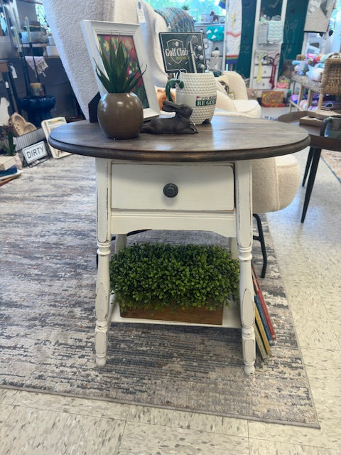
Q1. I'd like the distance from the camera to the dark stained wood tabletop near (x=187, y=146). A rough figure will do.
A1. Approximately 1.1 metres.

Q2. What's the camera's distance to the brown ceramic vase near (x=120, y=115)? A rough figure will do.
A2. Approximately 1.1 metres.

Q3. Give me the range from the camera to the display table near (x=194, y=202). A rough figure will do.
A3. Approximately 1.2 metres.

